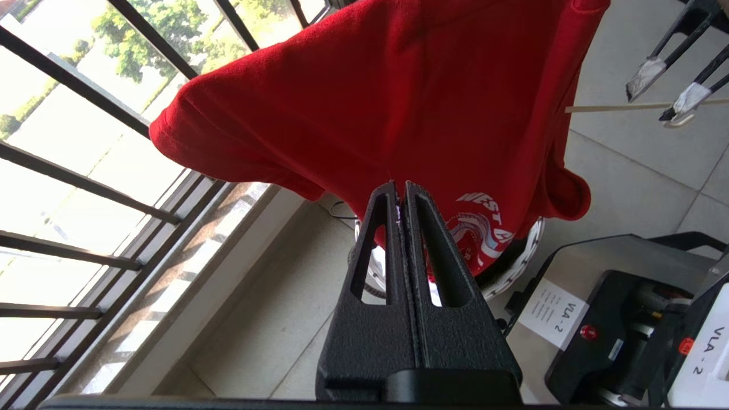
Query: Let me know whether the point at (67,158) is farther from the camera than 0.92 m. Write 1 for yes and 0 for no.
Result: 0
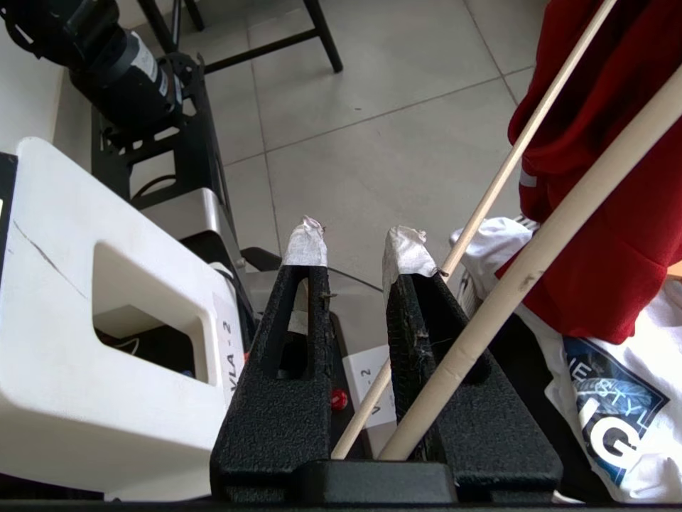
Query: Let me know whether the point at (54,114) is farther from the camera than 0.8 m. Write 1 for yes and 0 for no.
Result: 1
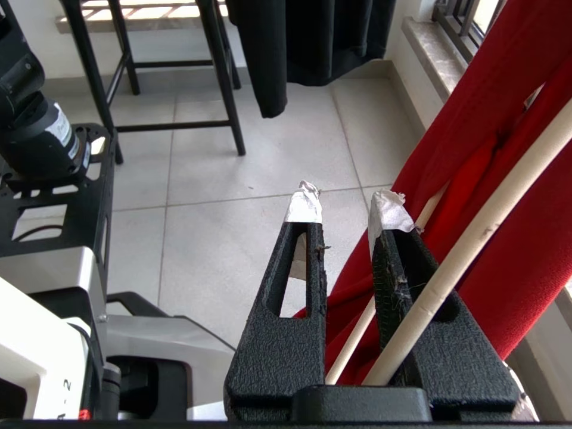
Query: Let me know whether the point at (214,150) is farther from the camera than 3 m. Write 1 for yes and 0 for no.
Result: 0
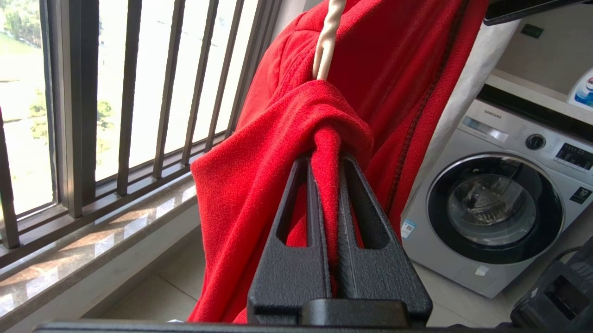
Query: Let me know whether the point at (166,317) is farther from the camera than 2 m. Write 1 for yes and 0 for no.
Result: 0
